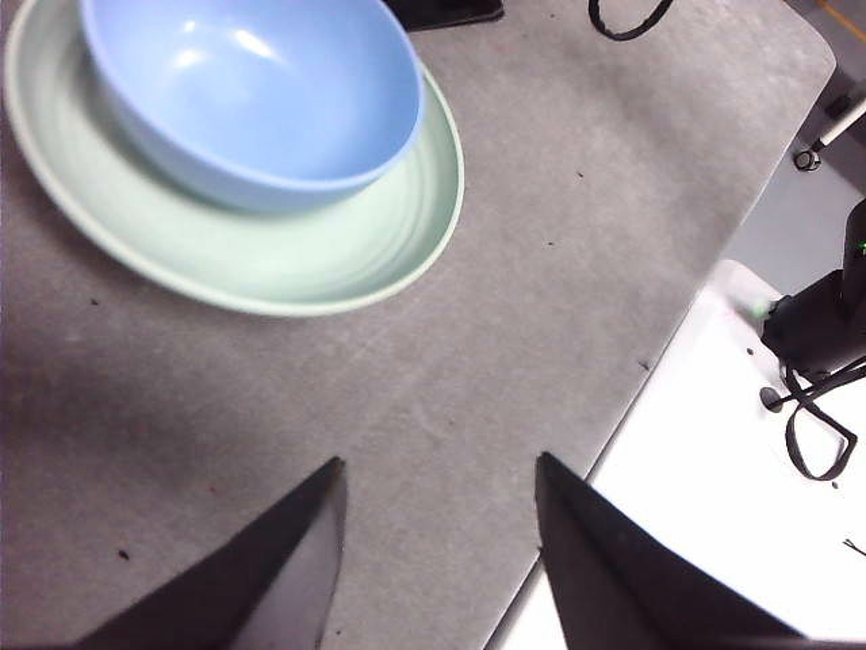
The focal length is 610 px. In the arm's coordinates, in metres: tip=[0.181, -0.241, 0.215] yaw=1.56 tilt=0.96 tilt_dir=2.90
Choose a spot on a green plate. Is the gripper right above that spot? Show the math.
Green plate: at (271, 252)
Where the gripper would land: (314, 611)
Error right in the picture ≈ -0.047 m
Error up in the picture ≈ 0.179 m
Picture right, in the arm's axes = (cos(yaw), sin(yaw)) = (cos(1.56), sin(1.56)) = (0.011, 1.000)
Picture up, in the arm's axes = (-sin(yaw), cos(yaw)) = (-1.000, 0.011)
Move = error right * picture right + error up * picture up = -0.047 * (0.011, 1.000) + 0.179 * (-1.000, 0.011) = (-0.180, -0.045) m
New position = tip + move = (0.181, -0.241) + (-0.180, -0.045) = (0.001, -0.286) m
Length of the move = sqrt((-0.180)^2 + (-0.045)^2) = 0.186 m
Lined up (within 0.02 m)? 0.186 >= 0.02, so no
